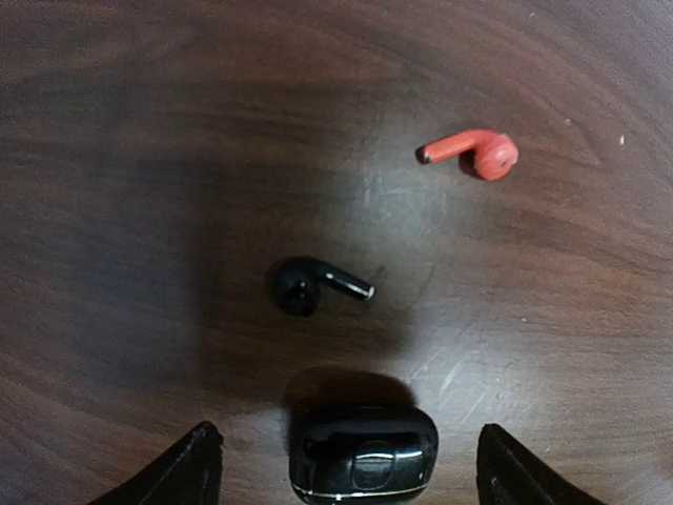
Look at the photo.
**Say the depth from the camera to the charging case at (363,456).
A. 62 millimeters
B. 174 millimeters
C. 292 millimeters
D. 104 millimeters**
D

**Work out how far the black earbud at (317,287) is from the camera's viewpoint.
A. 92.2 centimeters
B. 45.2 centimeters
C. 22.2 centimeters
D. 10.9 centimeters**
D

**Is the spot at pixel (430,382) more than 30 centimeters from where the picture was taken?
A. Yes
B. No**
B

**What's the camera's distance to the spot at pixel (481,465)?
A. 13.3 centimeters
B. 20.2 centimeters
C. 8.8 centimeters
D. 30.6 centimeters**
C

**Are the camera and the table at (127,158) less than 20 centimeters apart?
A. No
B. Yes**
B

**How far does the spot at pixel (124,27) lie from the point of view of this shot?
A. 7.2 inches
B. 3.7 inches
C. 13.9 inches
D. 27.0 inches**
B

